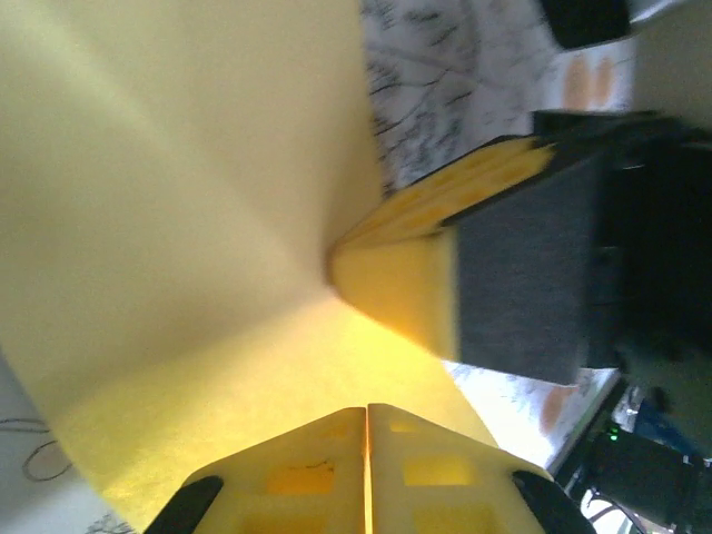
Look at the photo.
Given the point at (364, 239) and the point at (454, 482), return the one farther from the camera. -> the point at (364, 239)
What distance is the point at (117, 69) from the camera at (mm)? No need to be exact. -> about 78 mm
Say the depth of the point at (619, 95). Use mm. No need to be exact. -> about 274 mm
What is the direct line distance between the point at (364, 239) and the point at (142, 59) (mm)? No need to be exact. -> about 63 mm
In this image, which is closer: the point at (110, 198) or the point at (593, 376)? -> the point at (110, 198)
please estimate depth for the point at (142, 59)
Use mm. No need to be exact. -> about 81 mm
